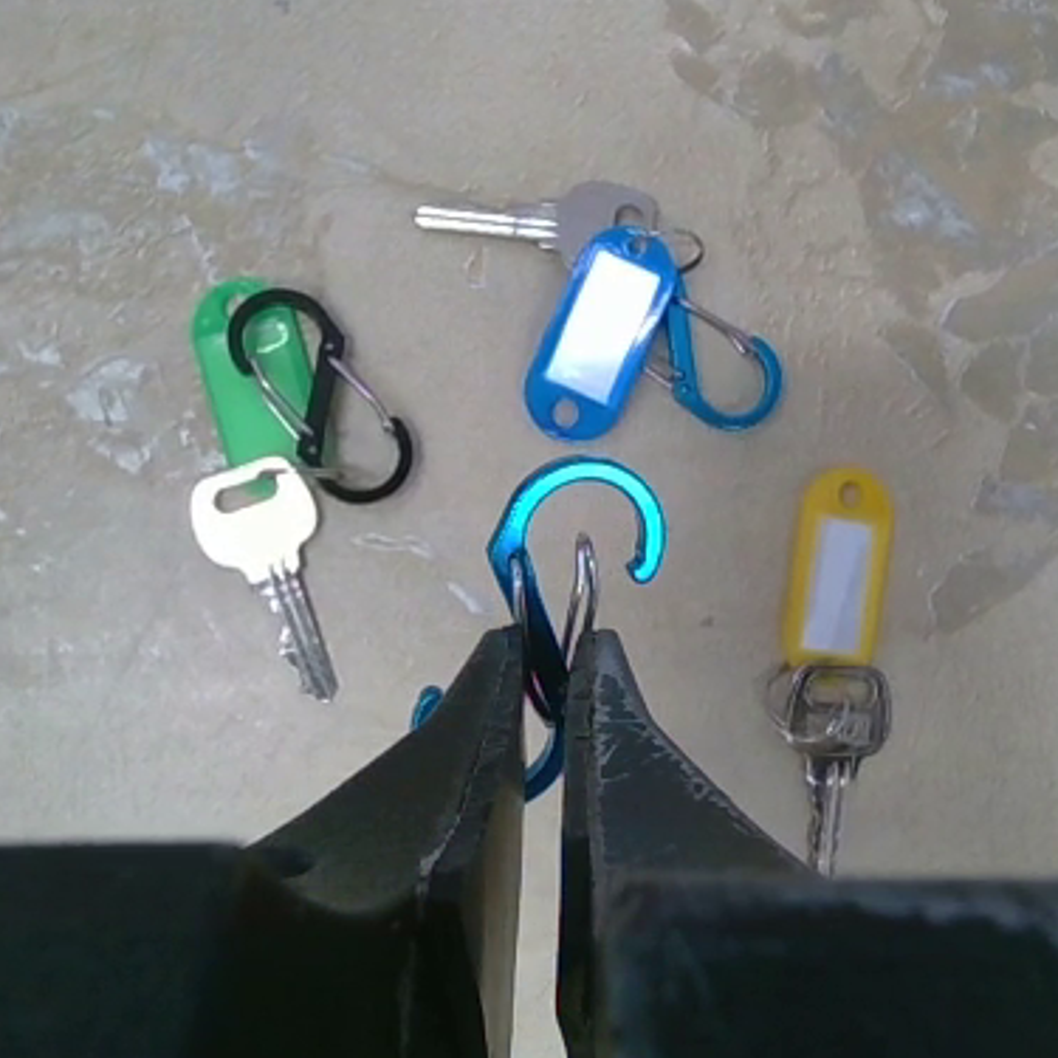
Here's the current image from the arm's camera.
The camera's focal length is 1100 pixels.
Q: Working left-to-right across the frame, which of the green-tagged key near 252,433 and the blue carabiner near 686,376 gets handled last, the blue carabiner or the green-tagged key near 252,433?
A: The blue carabiner
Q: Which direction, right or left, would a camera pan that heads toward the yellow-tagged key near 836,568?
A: Right
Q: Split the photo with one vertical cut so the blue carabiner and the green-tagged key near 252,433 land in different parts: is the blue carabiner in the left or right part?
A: Right
